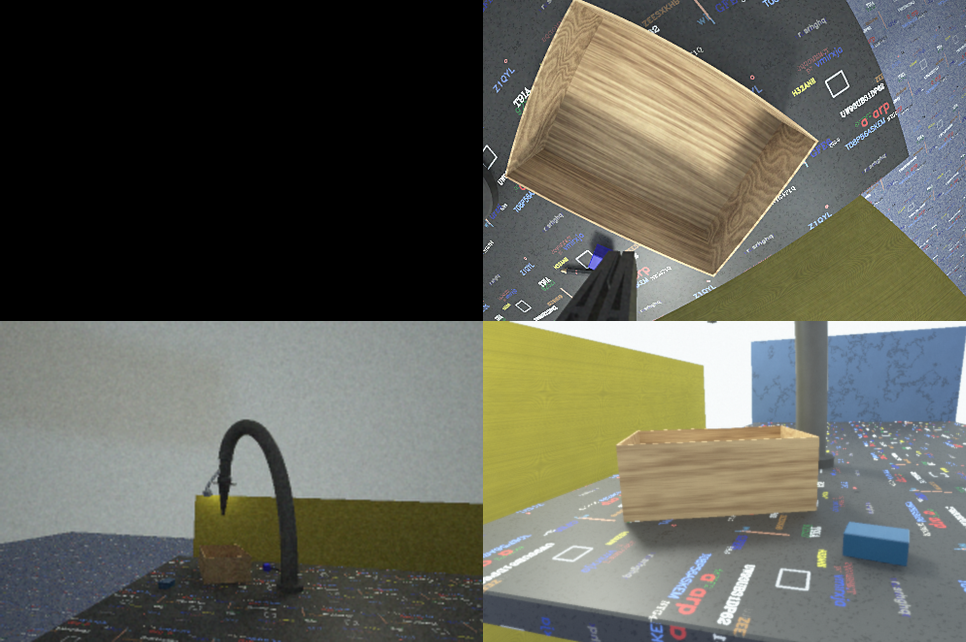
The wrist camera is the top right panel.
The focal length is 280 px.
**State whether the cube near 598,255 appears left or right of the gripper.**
Left.

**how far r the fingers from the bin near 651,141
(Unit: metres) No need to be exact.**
0.23 m.

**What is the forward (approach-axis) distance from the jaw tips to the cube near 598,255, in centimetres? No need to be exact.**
20 cm.

